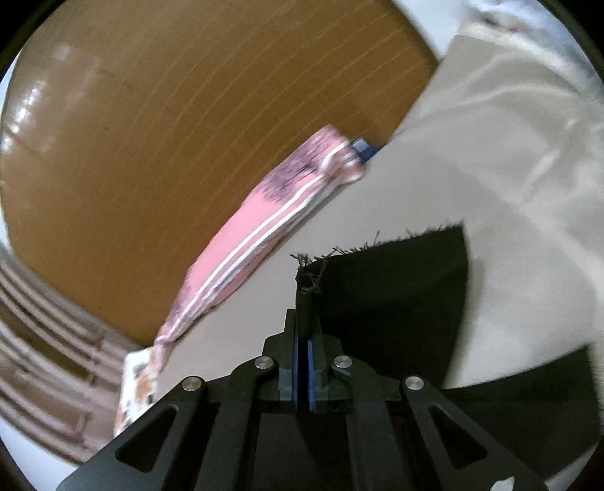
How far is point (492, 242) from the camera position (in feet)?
0.660

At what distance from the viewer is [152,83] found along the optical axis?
1.206ft

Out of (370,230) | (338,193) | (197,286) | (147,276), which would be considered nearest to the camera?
(370,230)

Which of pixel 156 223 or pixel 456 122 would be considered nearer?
pixel 456 122

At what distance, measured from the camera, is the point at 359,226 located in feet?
1.265

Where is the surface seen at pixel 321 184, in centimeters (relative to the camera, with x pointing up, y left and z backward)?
(14.7, -4.3, -45.7)

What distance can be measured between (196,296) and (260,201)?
1.099ft

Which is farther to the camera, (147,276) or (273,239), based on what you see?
(147,276)

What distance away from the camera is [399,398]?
6.3cm

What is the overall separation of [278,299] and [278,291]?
1.8cm

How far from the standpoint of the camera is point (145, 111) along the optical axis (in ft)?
1.362

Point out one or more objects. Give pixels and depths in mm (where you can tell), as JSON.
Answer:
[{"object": "pants", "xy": [385, 295]}, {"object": "sheet", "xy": [434, 181], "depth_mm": 304}, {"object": "pink striped pillow", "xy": [257, 223], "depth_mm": 519}, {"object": "wooden headboard", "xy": [170, 132], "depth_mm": 473}]

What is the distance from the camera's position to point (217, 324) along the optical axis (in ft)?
1.948

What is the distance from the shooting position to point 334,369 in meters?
0.077

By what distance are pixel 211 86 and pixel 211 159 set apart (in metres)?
0.201

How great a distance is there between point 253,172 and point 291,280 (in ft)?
1.087

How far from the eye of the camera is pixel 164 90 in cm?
39.1

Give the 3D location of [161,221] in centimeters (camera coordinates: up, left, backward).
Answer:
(11.3, 45.0, -65.2)
